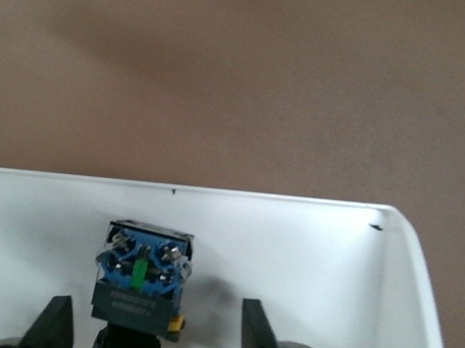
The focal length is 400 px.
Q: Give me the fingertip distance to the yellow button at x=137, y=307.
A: 0.5 inches
